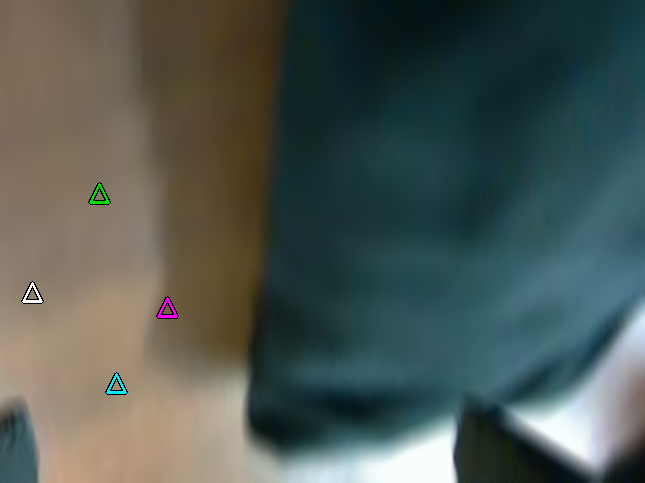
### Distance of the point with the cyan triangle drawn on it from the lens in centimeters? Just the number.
15.9

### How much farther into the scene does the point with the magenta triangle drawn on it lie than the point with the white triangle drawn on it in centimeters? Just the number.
2.5

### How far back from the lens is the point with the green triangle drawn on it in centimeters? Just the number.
13.2

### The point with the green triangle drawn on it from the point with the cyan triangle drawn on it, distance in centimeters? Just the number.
6.3

